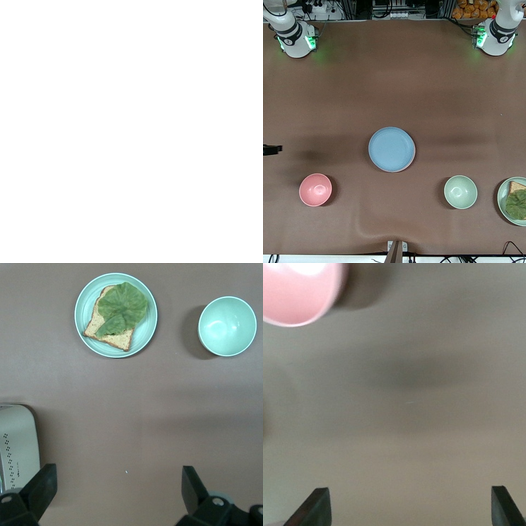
Question: Camera-to-pixel x=447, y=281 range?
[A] 58.4 centimetres [B] 28.4 centimetres [C] 6.7 centimetres [D] 13.8 centimetres
Answer: B

Question: Distance from pixel x=428, y=307 to the pink bowl at x=274, y=266?
[A] 17.7 centimetres [B] 33.0 centimetres
Answer: A

Question: Give me the range from the camera to the pink bowl at x=274, y=266.
[A] 32.0 centimetres [B] 15.7 centimetres
Answer: A

Question: Measure pixel x=402, y=454 to pixel x=332, y=504, straight line.
[A] 10.2 centimetres [B] 21.2 centimetres
Answer: B

Question: What is the depth value of pixel x=402, y=454?
[A] 42.8 centimetres [B] 88.7 centimetres
Answer: A

Question: Looking at this photo, what's the depth of pixel x=500, y=320?
[A] 57.5 centimetres [B] 28.5 centimetres [C] 20.1 centimetres [D] 40.5 centimetres
Answer: B

Question: distance camera pixel x=505, y=524
[A] 11.6 centimetres [B] 86.8 centimetres [C] 44.3 centimetres [D] 22.6 centimetres
Answer: A

